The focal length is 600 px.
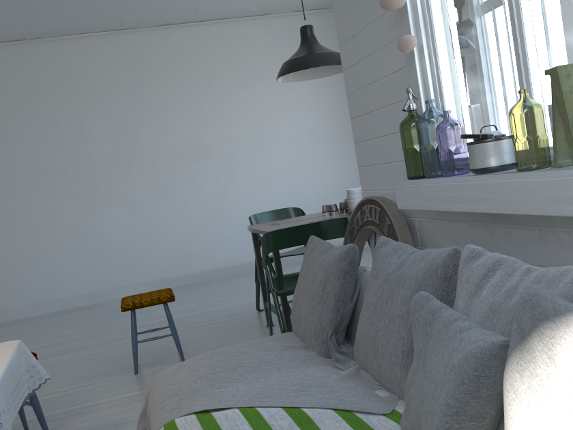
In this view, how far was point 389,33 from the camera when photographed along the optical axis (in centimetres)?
301

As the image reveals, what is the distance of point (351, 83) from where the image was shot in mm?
3597

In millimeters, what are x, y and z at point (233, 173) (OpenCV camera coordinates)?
(-773, -613, 8836)

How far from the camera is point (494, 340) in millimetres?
1402

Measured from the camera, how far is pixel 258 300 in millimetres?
6097

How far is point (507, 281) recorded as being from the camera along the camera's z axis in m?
1.60

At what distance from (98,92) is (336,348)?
22.4 ft

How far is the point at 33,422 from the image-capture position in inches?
157

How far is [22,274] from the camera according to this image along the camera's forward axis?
26.8 ft

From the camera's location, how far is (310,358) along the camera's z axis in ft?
8.63

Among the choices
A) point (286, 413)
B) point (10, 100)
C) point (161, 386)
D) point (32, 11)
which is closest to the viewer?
point (286, 413)

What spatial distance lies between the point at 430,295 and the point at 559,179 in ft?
1.64

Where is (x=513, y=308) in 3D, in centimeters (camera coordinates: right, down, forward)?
(56, 23, 150)

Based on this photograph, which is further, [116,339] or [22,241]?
[22,241]

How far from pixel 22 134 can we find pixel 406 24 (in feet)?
22.1

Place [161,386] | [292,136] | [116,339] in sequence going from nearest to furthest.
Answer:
[161,386], [116,339], [292,136]

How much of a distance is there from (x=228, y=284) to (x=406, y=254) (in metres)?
5.99

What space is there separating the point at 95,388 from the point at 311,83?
5900 mm

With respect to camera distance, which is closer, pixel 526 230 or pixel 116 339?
pixel 526 230

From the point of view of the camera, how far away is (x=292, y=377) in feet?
7.86

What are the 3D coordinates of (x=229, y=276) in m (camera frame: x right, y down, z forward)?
(-0.83, 0.89, 8.82)

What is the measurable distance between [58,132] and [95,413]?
5.24 m

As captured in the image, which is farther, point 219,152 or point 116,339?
point 219,152
